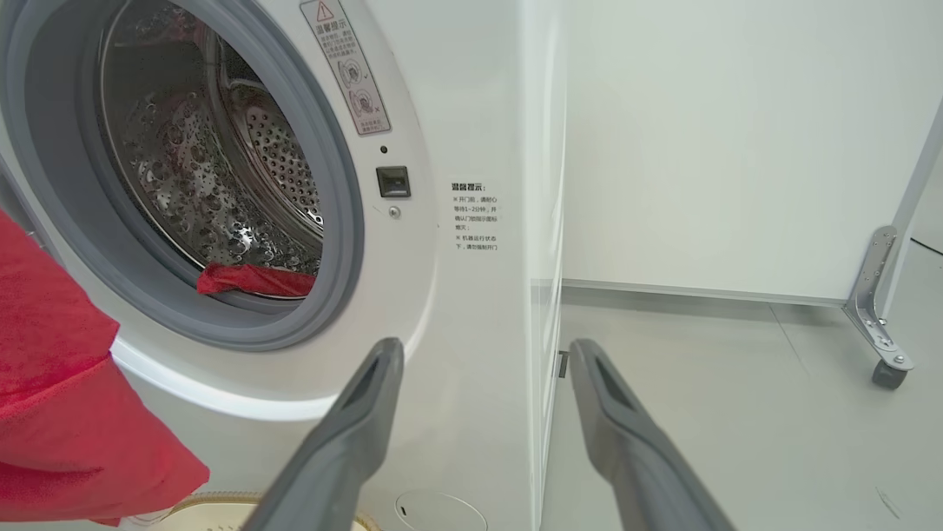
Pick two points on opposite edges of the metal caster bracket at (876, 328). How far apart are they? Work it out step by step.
True size ≈ 23.7 cm
Endpoints: (867, 249), (884, 386)
Size in pixels = √((884 - 867)² + (386 - 249)²) = 138 px
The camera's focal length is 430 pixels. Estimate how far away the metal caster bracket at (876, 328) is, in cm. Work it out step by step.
Depth = focal length · true size / size in pixels = 430 · 23.7 / 138 = 73.8 cm
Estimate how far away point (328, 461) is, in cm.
6.9
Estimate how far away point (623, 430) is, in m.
0.076
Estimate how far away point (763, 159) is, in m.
0.686
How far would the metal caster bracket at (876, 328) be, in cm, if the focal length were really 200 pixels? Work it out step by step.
Depth = focal length · true size / size in pixels = 200 · 23.7 / 138 = 34.3 cm
